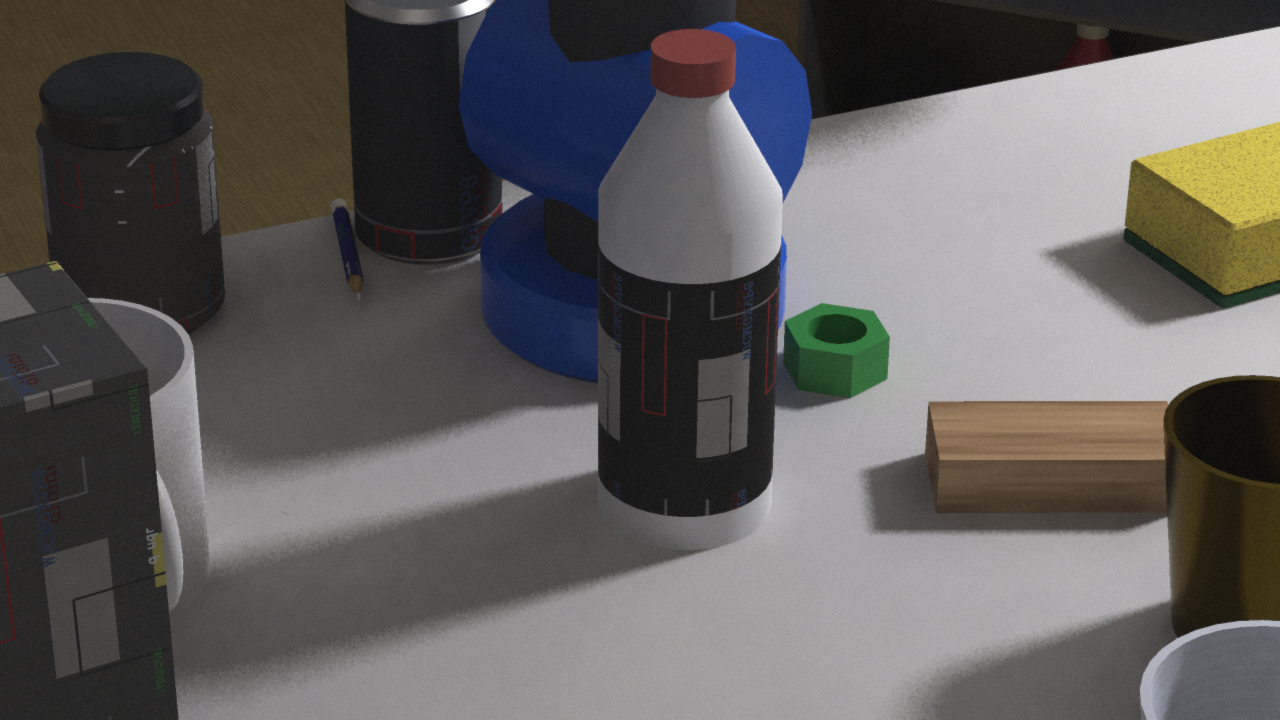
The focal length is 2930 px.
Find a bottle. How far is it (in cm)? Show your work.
Location: (688, 311)
Opposite edges: (690, 29), (690, 549)
Span in pixels = 549 − 29 = 520 px
Real span ≈ 19.8 cm
Depth = focal length × real span / span in pixels = 2930 × 19.8 / 520 = 111.6 cm
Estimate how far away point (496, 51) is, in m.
1.196
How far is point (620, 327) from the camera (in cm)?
106.7
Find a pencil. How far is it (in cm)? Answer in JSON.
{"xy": [347, 245], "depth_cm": 129.4}
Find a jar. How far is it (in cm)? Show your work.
Location: (133, 183)
Opposite edges: (43, 200), (217, 188)
Span in pixels = √((217 − 43)² + (200 − 188)²) = 174 px
Real span ≈ 7.1 cm
Depth = focal length × real span / span in pixels = 2930 × 7.1 / 174 = 119.6 cm
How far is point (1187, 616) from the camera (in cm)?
104.4
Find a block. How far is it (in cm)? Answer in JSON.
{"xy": [1047, 456], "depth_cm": 111.7}
